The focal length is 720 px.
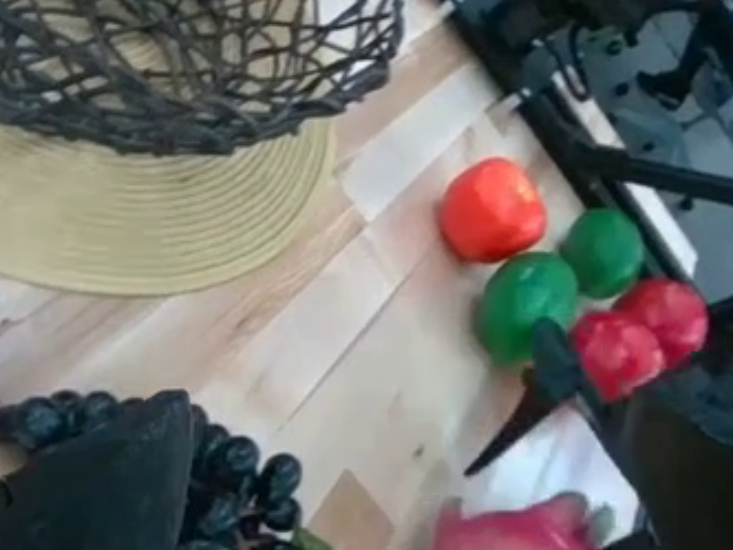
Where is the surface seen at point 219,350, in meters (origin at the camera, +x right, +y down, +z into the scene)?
(-0.077, 0.039, 0.369)

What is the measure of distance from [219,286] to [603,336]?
0.295 meters

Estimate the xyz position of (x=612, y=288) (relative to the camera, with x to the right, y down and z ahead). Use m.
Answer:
(0.215, 0.012, 0.634)

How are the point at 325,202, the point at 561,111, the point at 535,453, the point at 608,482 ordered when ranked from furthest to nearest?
the point at 561,111, the point at 608,482, the point at 535,453, the point at 325,202

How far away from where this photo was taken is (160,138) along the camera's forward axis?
297 millimetres

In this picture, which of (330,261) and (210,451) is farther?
(330,261)

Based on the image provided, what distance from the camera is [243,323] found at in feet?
1.269

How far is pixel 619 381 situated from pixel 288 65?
32.0cm

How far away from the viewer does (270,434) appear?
14.62 inches

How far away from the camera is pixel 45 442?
0.264 meters

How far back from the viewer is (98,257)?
1.114 ft

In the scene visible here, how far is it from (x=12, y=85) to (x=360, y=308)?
247 mm

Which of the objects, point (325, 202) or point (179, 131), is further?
point (325, 202)

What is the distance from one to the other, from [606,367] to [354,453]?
0.721ft

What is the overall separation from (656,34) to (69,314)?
12.267 ft

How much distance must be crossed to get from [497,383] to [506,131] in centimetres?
27.6

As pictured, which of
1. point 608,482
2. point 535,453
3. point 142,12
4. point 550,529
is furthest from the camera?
point 608,482

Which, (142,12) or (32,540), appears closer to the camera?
(32,540)

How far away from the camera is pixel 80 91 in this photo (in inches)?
10.73

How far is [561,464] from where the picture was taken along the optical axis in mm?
537

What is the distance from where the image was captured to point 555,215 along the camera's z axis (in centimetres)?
69.5

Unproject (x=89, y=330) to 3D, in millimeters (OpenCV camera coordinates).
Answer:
(-128, 26, 324)

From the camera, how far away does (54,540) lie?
0.214ft
